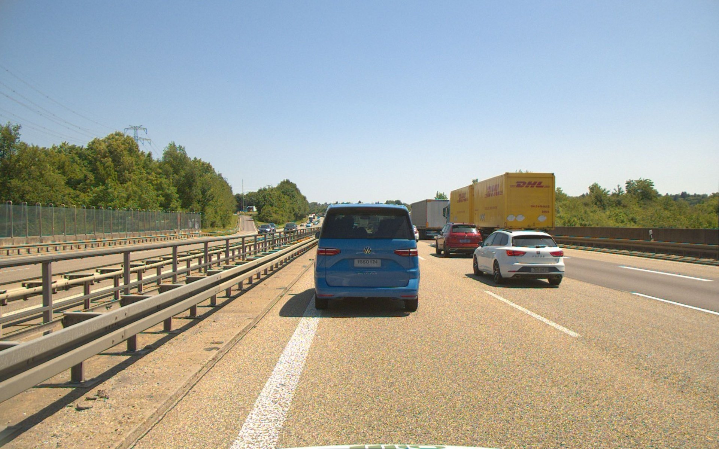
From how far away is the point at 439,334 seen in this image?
858cm

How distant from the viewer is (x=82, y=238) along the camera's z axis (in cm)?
5392

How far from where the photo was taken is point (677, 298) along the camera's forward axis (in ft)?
43.6

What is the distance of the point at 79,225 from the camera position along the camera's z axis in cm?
5378

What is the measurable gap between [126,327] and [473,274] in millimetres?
14657

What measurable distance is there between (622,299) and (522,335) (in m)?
5.49

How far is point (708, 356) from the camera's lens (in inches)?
287

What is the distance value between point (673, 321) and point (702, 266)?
51.0 feet

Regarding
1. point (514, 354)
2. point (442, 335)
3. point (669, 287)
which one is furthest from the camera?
point (669, 287)

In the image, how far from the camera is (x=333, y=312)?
10472 millimetres

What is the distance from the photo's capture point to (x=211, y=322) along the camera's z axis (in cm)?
897

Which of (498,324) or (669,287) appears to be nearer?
(498,324)

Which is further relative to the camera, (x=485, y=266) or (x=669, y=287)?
(x=485, y=266)

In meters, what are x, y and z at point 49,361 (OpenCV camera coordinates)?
(-2.16, 0.92, 4.14)

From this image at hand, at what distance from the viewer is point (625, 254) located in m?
32.0

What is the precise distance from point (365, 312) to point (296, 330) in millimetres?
2135

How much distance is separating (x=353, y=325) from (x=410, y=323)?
92cm

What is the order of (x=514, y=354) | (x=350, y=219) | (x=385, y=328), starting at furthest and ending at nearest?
(x=350, y=219) → (x=385, y=328) → (x=514, y=354)

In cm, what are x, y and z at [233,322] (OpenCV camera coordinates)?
(-195, 143, 894)

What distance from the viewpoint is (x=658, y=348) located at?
7.82 metres

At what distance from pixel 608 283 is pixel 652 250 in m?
18.2

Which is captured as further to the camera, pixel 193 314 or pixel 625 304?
pixel 625 304

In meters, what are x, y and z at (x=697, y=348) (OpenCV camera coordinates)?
(4.26, 1.56, 7.75)
